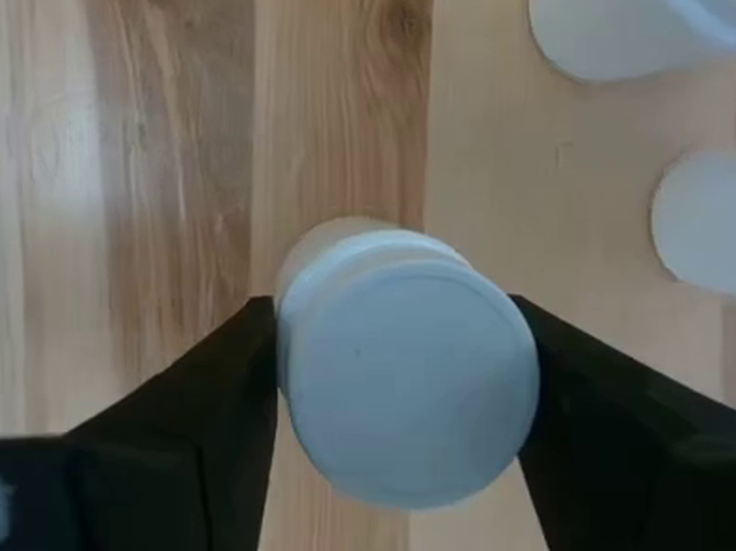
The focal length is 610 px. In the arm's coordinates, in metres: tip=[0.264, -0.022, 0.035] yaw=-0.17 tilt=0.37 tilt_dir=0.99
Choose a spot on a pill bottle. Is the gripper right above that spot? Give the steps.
Pill bottle: at (403, 369)
Where the gripper would land: (396, 327)
Error right in the image ≈ -0.005 m
Error up in the image ≈ -0.001 m
Image right, in the arm's axes = (cos(yaw), sin(yaw)) = (cos(-0.17), sin(-0.17)) = (0.986, -0.169)
Image up, in the arm's axes = (-sin(yaw), cos(yaw)) = (0.169, 0.986)
Move = error right × image right + error up × image up = -0.005 × (0.986, -0.169) + (-0.001) × (0.169, 0.986) = (-0.005, 0.000) m
Target = tip + move = (0.264, -0.022) + (-0.005, 0.000) = (0.259, -0.022) m
Length of the move = √((-0.005)² + 0.000²) = 0.005 m
Lined up (within 0.02 m)? 0.005 < 0.02, so yes
